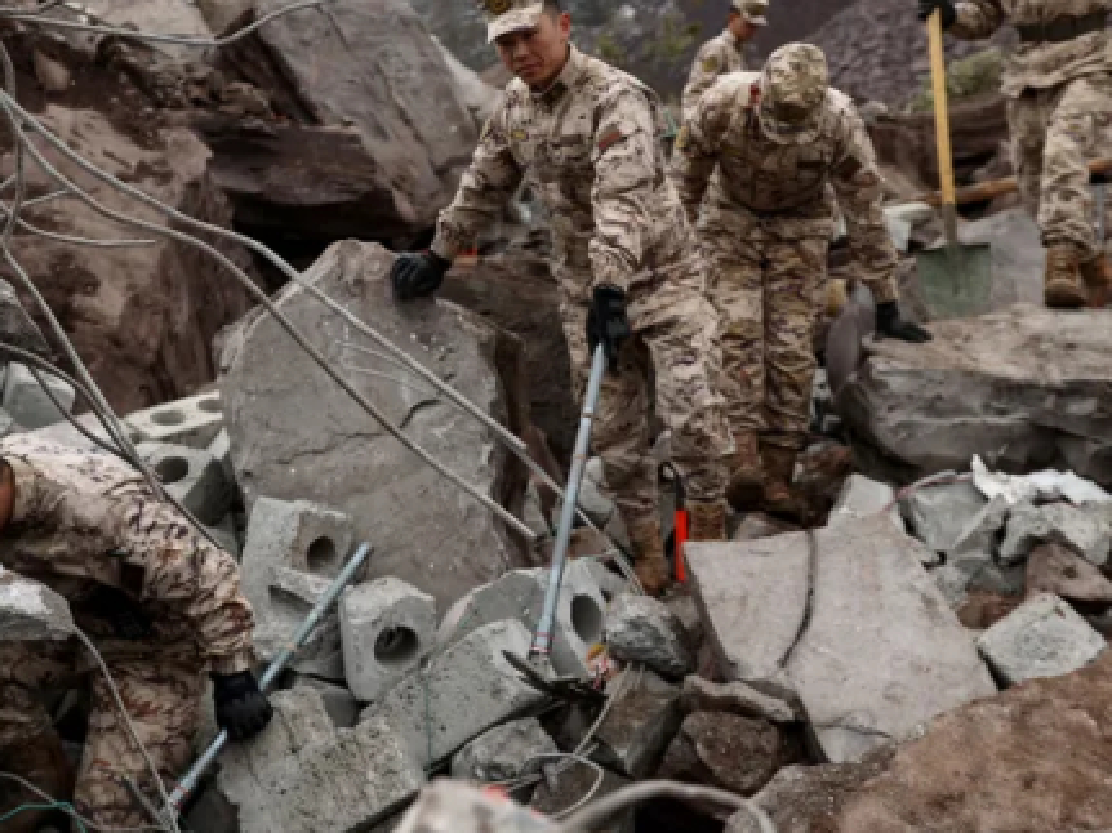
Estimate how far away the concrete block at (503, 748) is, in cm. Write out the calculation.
Endpoints: (451, 775), (540, 722)
Real size ≈ 29.1 cm
Size in the image = sqrt((540 - 451)^2 + (775 - 722)^2) = 104 px
Focal length ≈ 1190 px
Depth = focal length * real size / size in the image = 1190 * 29.1 / 104 = 333.0 cm
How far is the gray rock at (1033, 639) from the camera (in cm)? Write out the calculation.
Endpoints: (996, 678), (1081, 615)
Real size ≈ 29.1 cm
Size in the image = sqrt((1081 - 996)^2 + (678 - 615)^2) = 106 px
Depth = focal length * real size / size in the image = 1190 * 29.1 / 106 = 326.7 cm
